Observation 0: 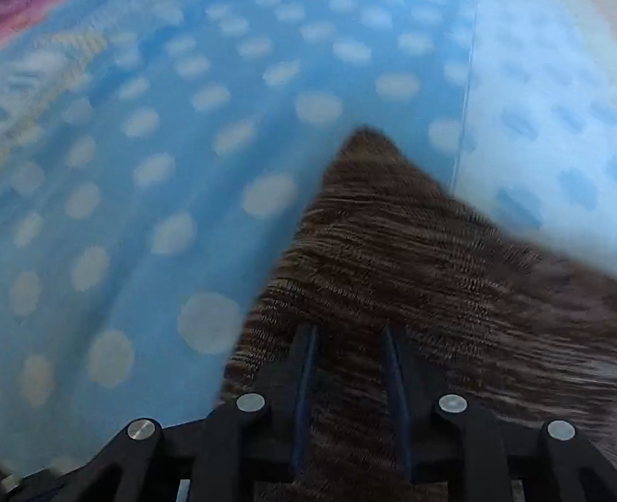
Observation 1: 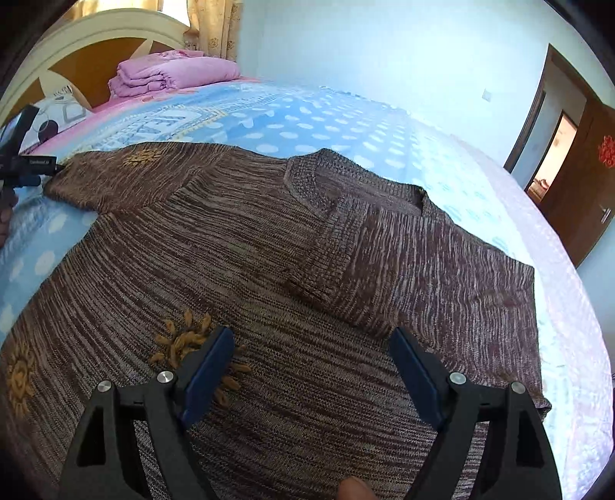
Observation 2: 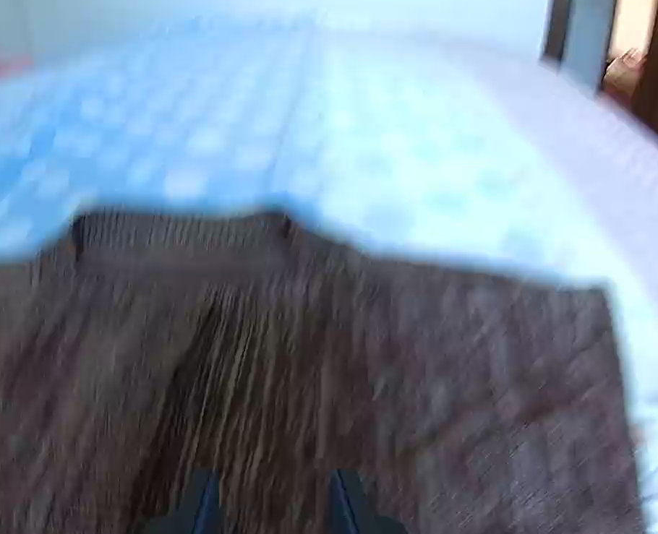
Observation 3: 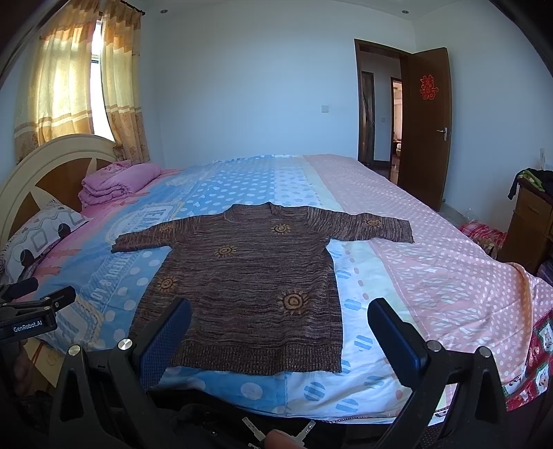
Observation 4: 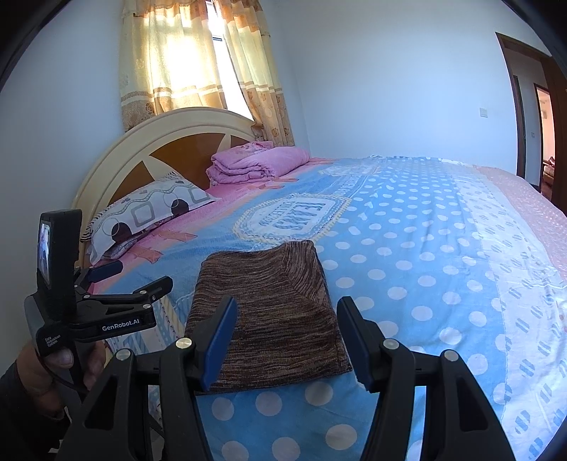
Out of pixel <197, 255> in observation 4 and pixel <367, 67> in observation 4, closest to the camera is pixel <197, 255> in observation 4.
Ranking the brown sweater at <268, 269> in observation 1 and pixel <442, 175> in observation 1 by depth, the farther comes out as pixel <442, 175> in observation 1.
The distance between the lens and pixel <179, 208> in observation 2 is 10.8in.
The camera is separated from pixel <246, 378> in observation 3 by 9.7in.
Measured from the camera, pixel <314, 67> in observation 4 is 70.7in away.
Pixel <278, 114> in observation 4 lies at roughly 65.4in from the camera.
